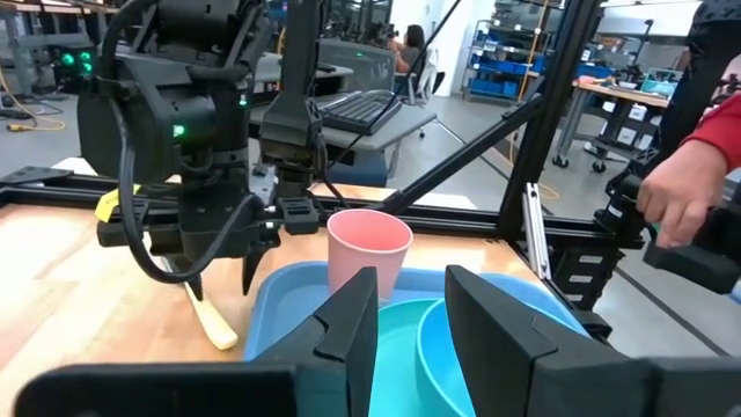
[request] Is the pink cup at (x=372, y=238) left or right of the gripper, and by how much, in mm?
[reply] 13mm left
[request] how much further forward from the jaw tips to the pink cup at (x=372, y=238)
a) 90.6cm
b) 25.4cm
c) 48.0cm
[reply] b) 25.4cm
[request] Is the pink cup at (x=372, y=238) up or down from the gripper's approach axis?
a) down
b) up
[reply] a) down
